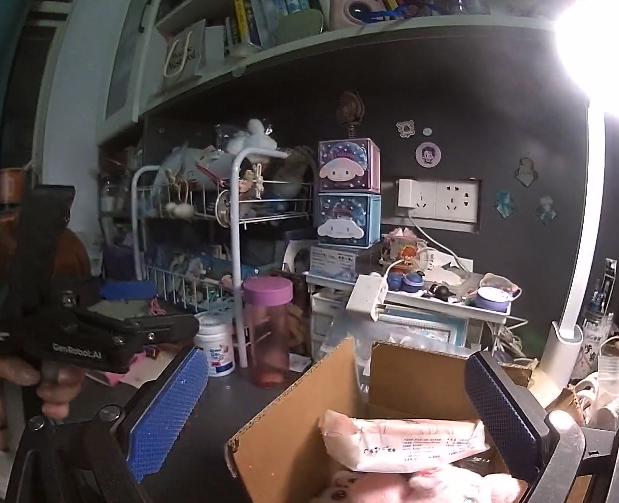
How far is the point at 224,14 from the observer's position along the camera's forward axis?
555mm

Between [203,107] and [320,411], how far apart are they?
27.43 inches

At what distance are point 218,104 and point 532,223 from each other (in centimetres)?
70.2

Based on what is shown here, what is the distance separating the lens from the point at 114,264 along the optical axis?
74.6cm

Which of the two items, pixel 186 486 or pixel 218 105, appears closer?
pixel 186 486

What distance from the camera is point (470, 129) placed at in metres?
0.477

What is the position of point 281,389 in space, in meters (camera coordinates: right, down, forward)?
(-0.046, 0.213, 0.444)

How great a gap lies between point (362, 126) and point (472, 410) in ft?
1.823

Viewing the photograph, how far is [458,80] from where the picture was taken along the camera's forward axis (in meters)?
0.424

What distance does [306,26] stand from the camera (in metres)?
0.401

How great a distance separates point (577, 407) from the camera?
4.85 inches

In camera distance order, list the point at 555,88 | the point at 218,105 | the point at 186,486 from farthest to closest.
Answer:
the point at 218,105 > the point at 555,88 > the point at 186,486

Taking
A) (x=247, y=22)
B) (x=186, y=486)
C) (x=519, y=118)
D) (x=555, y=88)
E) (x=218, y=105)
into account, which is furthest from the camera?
(x=218, y=105)

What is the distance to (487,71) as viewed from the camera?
14.22 inches

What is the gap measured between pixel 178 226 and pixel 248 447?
72.0cm

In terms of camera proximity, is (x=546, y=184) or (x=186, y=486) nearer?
(x=186, y=486)

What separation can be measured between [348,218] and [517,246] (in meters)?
0.312

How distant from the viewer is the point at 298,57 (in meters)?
0.399

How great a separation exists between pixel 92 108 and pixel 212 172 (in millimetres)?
840

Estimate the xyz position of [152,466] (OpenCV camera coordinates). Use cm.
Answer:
(-4.8, 6.2, 6.5)

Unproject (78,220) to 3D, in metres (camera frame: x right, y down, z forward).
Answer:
(-0.831, -0.117, 0.870)

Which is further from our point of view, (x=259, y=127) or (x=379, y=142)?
(x=379, y=142)

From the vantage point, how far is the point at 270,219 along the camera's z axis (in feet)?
1.796
